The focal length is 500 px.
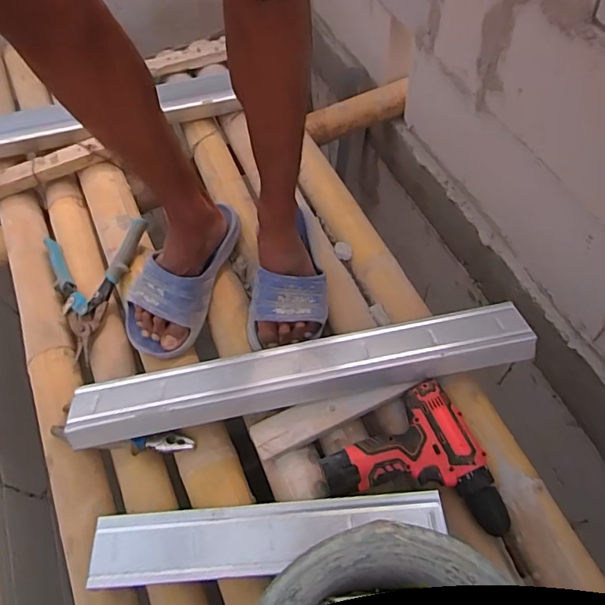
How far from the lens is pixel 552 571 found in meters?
0.563

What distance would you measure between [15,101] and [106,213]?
418mm

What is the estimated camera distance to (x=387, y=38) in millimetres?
993

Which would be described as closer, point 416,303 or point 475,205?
point 416,303

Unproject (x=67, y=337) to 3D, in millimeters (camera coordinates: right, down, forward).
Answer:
(-355, 53, 763)

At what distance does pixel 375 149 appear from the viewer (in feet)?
3.963

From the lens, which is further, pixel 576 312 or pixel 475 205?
pixel 475 205

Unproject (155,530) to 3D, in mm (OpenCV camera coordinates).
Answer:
(-172, 267, 589)

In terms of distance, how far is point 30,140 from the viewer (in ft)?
3.180

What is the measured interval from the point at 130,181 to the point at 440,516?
0.738m

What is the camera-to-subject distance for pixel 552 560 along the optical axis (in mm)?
566

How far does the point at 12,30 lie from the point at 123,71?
10.7cm

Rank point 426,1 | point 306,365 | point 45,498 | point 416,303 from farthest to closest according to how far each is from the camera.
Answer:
1. point 45,498
2. point 426,1
3. point 416,303
4. point 306,365

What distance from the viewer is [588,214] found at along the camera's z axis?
0.700 m

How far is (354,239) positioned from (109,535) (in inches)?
20.75

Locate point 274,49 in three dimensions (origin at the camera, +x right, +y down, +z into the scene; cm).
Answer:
(-2.8, -25.5, 50.7)

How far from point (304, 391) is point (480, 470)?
0.751 feet

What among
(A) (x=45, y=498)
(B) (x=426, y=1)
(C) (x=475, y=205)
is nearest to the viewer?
(B) (x=426, y=1)

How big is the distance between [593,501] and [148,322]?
32.57 inches

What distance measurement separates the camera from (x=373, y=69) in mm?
1108

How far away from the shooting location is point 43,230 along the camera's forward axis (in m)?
0.876

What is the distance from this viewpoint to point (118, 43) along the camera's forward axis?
1.587ft

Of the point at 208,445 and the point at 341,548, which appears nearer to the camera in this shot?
the point at 341,548
